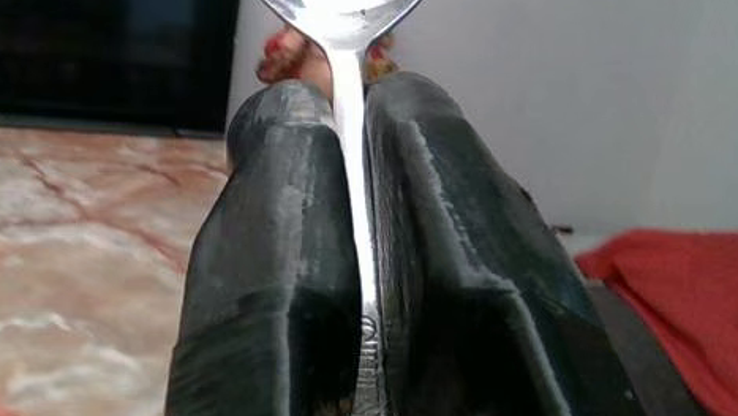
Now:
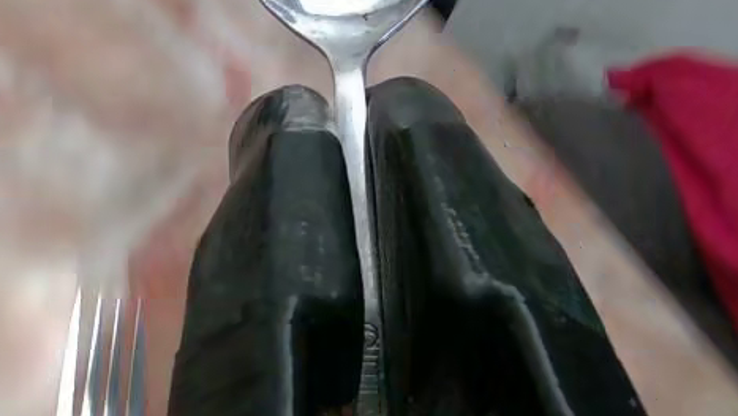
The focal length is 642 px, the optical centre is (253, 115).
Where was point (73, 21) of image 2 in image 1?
[104, 279]
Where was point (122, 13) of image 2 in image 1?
[139, 269]
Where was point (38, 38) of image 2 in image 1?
[81, 294]
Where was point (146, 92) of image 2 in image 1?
[158, 321]
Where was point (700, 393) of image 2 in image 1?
out of view
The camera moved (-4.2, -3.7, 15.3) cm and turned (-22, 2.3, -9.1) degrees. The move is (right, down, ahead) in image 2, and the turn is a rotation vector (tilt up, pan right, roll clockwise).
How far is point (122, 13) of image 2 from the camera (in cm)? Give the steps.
Same point in image 1: (139, 269)
Lens distortion: small
With the camera's turn undone = (139, 269) rotated by (22, -2.3, 9.1) degrees = (110, -2)
Disparity in y = -2 - 13 = -15 px
Pixels from centre = -2 - 115 = -117 px
Depth = (focal length · move down - pixels from centre · move ahead) / disparity = (642 · (-3.7) - (-117) · 15.3) / (-15) = (-2375.4 - (-1790.1)) / (-15) = -585.3 / (-15) = 39.0 cm
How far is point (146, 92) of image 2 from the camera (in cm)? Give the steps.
Same point in image 1: (158, 321)
Lens distortion: small
With the camera's turn undone = (158, 321) rotated by (22, -2.3, 9.1) degrees = (125, 50)
Disparity in y = 50 - 92 = -42 px
Pixels from centre = 50 - 115 = -65 px
Depth = (focal length · move down - pixels from centre · move ahead) / disparity = (642 · (-3.7) - (-65) · 15.3) / (-42) = (-2375.4 - (-994.5)) / (-42) = -1380.9 / (-42) = 32.9 cm
